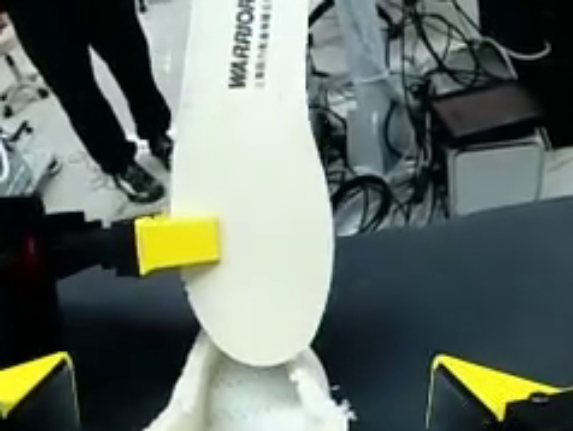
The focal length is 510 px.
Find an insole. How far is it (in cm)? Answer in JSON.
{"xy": [261, 136], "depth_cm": 24.8}
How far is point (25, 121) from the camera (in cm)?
251.3
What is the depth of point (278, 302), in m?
0.242
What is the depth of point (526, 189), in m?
1.081
